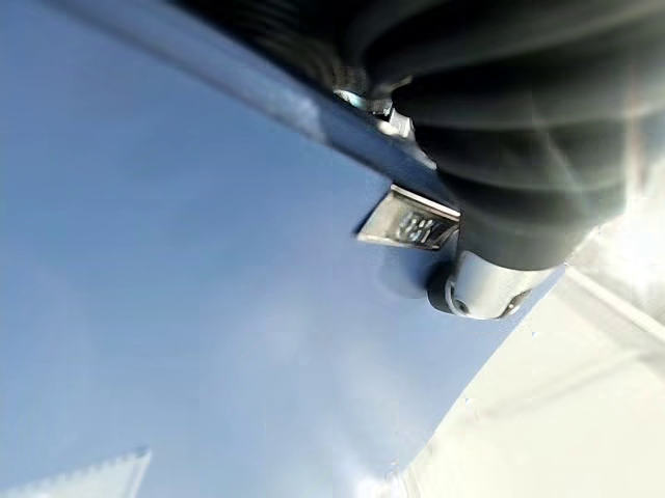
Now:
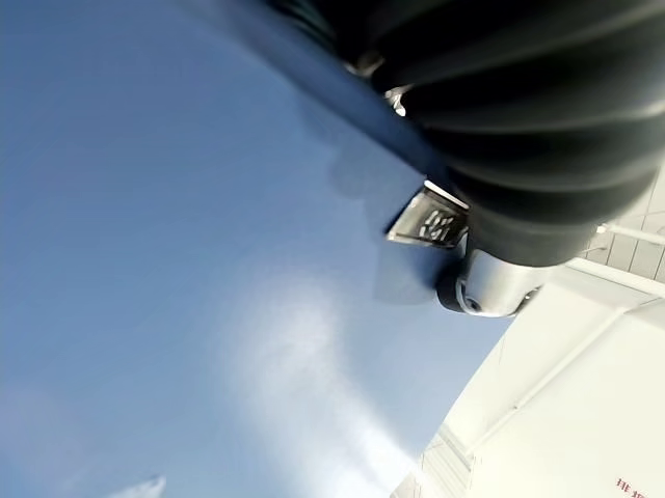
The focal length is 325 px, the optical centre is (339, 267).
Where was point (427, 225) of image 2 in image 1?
moved
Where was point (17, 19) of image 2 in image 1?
out of view
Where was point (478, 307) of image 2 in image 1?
on the gripper
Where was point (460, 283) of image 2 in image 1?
on the gripper
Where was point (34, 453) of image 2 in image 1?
out of view
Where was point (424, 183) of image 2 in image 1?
moved
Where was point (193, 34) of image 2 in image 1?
out of view
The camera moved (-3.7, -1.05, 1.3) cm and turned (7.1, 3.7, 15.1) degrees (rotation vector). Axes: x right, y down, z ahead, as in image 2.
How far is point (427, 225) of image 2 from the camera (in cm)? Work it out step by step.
Same point in image 1: it moved, so can't triangulate
Estimated depth ≈ 8.9 cm
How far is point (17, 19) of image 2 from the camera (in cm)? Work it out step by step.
Same point in image 1: out of view, so can't triangulate
Estimated depth ≈ 3.8 cm
